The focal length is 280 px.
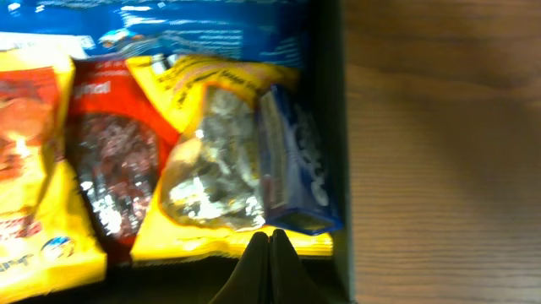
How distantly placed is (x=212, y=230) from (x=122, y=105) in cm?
8.7

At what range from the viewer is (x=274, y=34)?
5.82 inches

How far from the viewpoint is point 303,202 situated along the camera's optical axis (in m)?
0.116

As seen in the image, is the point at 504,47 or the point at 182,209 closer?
the point at 182,209

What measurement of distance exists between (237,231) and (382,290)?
0.471 ft

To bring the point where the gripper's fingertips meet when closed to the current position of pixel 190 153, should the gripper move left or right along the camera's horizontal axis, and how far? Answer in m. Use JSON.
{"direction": "left", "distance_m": 0.041}

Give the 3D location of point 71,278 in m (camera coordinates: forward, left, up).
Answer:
(0.137, 0.099, -0.065)

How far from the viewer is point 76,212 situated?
0.136 meters

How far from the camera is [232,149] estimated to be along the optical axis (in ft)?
0.493

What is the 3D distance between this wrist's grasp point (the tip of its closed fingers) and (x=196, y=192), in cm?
6.5

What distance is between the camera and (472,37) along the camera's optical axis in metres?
0.216

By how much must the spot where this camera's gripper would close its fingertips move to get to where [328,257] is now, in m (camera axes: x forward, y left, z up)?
(0.056, -0.033, -0.024)

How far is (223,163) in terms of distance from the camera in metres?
0.148

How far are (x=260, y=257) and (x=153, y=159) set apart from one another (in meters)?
0.110

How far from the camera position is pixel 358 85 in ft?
0.684

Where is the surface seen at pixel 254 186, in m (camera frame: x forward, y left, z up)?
(0.148, 0.007, -0.019)

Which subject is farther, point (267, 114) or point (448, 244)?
point (448, 244)

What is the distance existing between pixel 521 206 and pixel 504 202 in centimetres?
1.5

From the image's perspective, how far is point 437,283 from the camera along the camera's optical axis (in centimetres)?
21.9

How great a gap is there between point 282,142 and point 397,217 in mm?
139

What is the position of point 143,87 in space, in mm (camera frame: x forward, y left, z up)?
(158, 72, 37)

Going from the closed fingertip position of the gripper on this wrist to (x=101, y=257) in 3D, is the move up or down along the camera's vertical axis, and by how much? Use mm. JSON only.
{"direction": "down", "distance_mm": 22}

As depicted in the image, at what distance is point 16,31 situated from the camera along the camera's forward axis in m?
0.125

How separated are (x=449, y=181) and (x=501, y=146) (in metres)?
0.053

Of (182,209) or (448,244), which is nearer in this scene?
(182,209)
